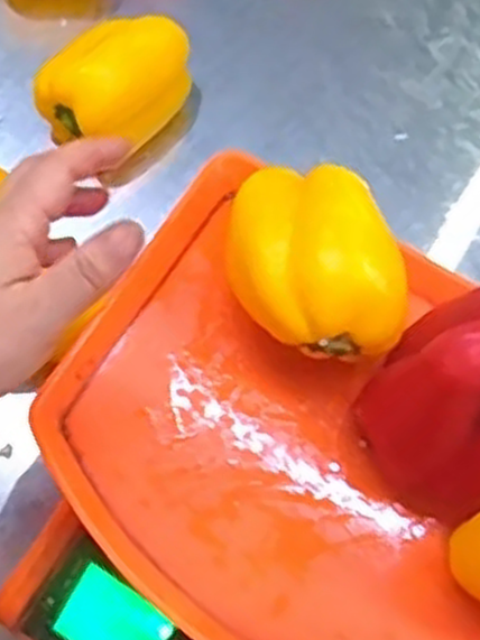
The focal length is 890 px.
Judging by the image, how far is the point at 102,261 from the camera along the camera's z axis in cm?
35.4

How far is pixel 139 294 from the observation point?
1.527 feet

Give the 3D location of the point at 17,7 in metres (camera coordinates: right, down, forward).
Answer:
(-0.173, -0.238, 0.693)

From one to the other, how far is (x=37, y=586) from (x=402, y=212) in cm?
35.3

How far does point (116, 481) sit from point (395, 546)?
137 millimetres

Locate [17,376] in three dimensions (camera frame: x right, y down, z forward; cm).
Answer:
(-9.0, 2.3, 35.2)

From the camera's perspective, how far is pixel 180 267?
47.8cm

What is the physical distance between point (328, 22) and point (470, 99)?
0.387 ft

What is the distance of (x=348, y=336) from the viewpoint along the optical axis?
1.358 feet

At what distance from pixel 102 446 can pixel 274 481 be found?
8.7 cm

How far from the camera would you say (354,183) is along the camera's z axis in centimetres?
42.6

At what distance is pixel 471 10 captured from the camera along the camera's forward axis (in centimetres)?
70.3

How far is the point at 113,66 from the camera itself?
0.582m

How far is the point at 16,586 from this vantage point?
464 millimetres

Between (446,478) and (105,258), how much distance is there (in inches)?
7.06

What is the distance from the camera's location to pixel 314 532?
0.431 metres

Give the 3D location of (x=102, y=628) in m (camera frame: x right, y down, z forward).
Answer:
(-0.074, 0.167, 0.464)
